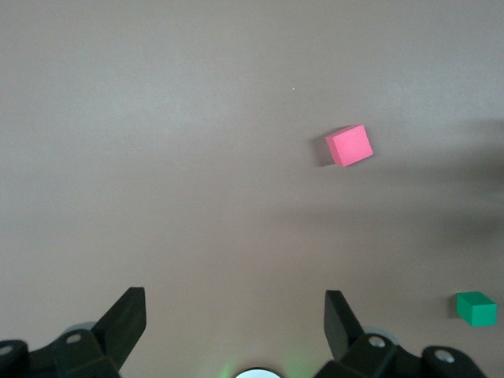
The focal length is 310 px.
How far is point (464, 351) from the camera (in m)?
0.70
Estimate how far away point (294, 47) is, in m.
0.58
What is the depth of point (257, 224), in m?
0.65
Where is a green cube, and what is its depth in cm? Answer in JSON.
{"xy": [476, 308], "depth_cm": 62.7}
